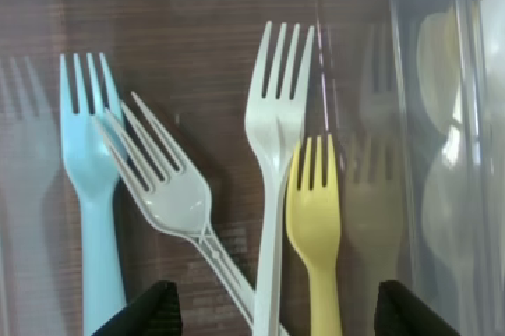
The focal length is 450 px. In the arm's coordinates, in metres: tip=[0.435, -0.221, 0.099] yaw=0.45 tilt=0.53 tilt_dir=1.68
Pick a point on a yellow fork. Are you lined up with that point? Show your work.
Yellow fork: at (311, 202)
Where the gripper would land: (232, 227)
Offset right in the image ~ 0.035 m
Offset up in the image ~ 0.012 m
Image right, in the arm's axes = (cos(yaw), sin(yaw)) = (cos(0.45), sin(0.45)) = (0.900, 0.435)
Image up, in the arm's axes = (-sin(yaw), cos(yaw)) = (-0.435, 0.900)
Move = offset right * image right + offset up * image up = 0.035 * (0.900, 0.435) + 0.012 * (-0.435, 0.900) = (0.026, 0.026) m
Goal = tip + move = (0.435, -0.221) + (0.026, 0.026) = (0.461, -0.195) m
Length of the move = sqrt(0.026**2 + 0.026**2) = 0.037 m
Lined up (within 0.02 m)? 0.037 >= 0.02, so no
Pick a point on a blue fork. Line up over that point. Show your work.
Blue fork: at (91, 169)
Where the gripper would land: (232, 227)
Offset right in the image ~ -0.058 m
Offset up in the image ~ 0.026 m
Image right, in the arm's axes = (cos(yaw), sin(yaw)) = (cos(0.45), sin(0.45)) = (0.900, 0.435)
Image up, in the arm's axes = (-sin(yaw), cos(yaw)) = (-0.435, 0.900)
Move = offset right * image right + offset up * image up = -0.058 * (0.900, 0.435) + 0.026 * (-0.435, 0.900) = (-0.064, -0.002) m
Goal = tip + move = (0.435, -0.221) + (-0.064, -0.002) = (0.371, -0.223) m
Length of the move = sqrt((-0.064)**2 + (-0.002)**2) = 0.064 m
Lined up to begin with (within 0.02 m)? 0.064 >= 0.02, so no
